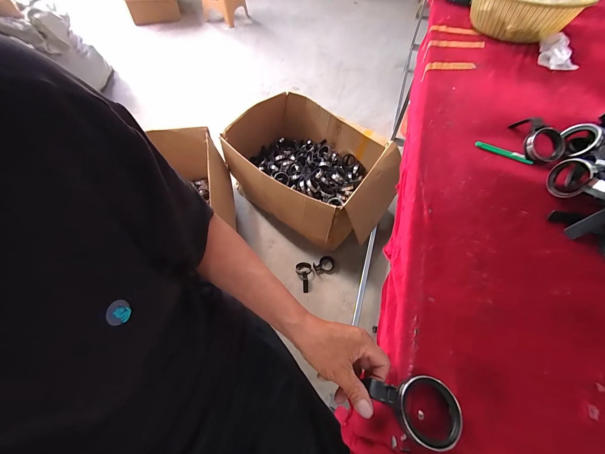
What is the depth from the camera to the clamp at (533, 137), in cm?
56.0
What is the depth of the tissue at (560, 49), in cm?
77.3
